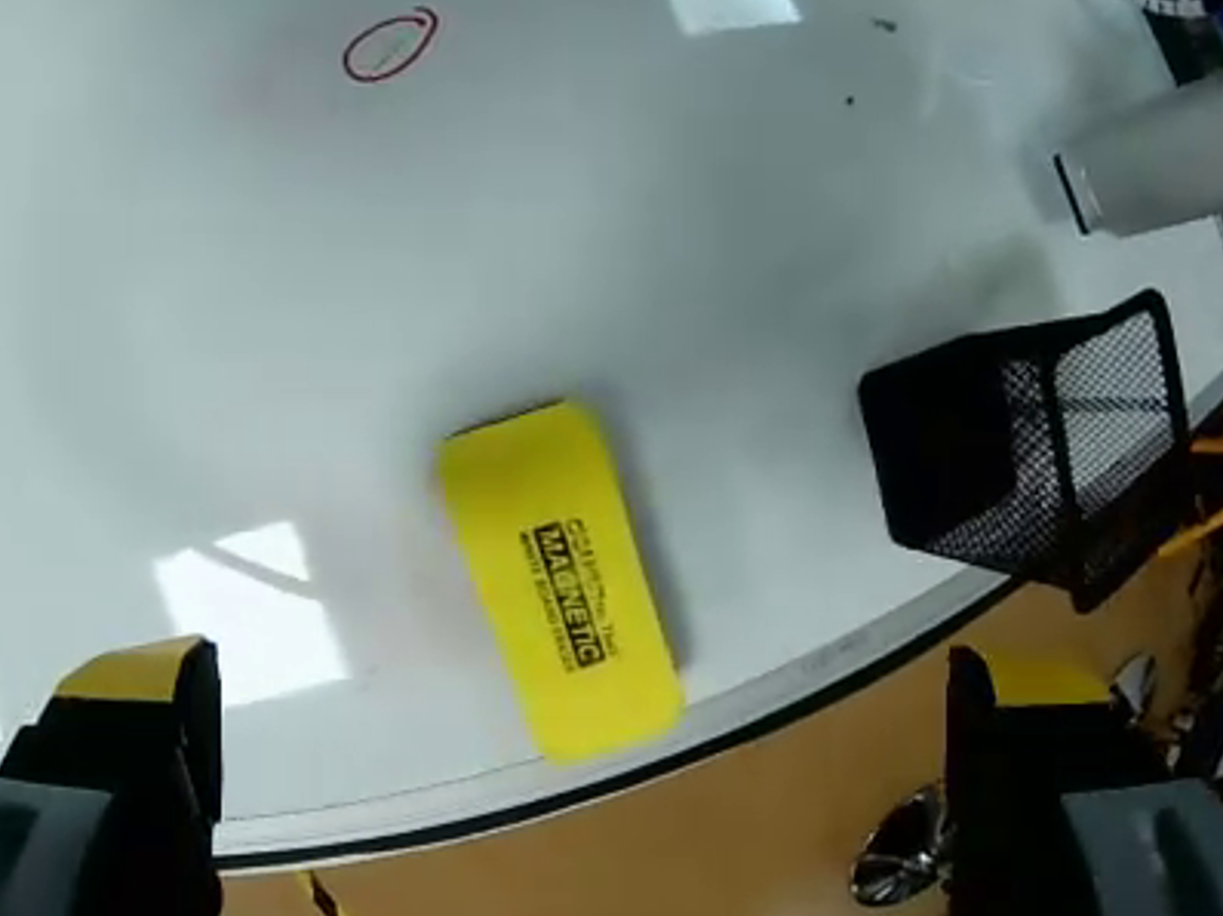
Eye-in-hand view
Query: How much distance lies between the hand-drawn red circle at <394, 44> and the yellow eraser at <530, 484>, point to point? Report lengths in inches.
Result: 6.5
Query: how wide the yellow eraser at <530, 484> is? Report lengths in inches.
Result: 1.8
